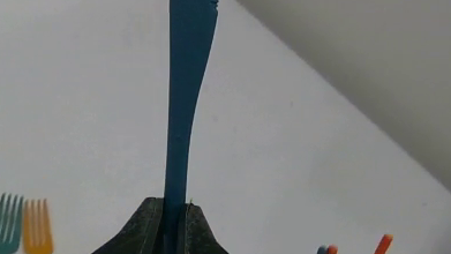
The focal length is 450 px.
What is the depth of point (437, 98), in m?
0.683
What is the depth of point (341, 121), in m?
0.673
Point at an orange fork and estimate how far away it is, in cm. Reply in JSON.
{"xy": [37, 232], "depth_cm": 36.7}
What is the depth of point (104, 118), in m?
0.479
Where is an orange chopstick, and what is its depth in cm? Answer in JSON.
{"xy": [386, 240], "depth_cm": 53.0}
